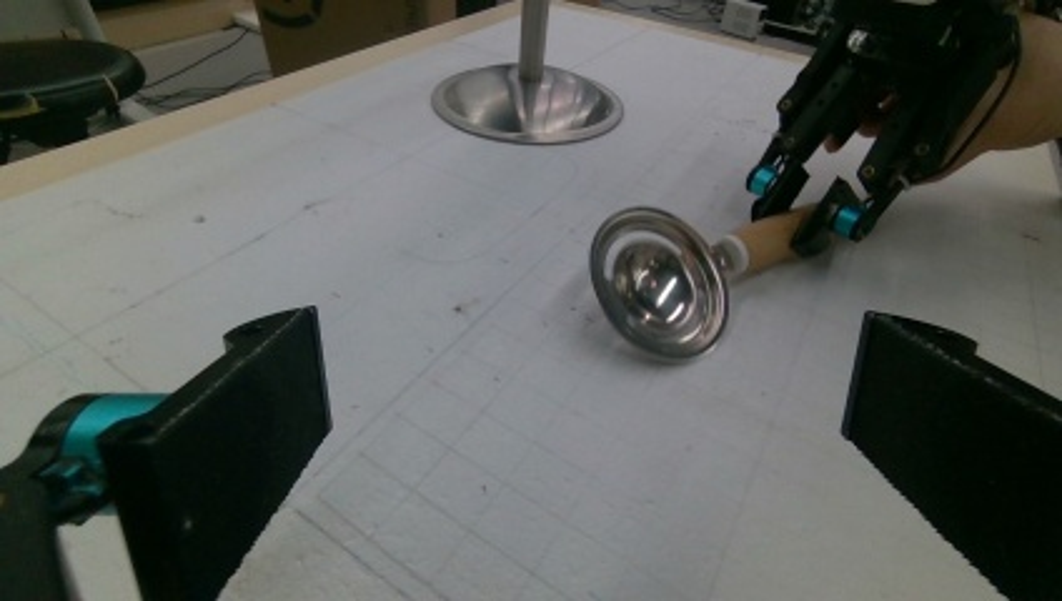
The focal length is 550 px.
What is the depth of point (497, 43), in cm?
52.6
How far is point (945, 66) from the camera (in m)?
0.241
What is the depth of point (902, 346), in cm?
7.8
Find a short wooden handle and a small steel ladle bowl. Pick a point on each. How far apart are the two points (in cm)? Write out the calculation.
Short wooden handle: at (767, 244), depth ≈ 27.0 cm
Small steel ladle bowl: at (657, 281), depth ≈ 25.0 cm
Difference across the image ≈ 6.3 cm
Depth difference = 27.0 - 25.0 = 2.0 cm
Straight-line distance = √(difference across the image² + depth difference²) = √(6.3² + 2.0²) = 6.6 cm
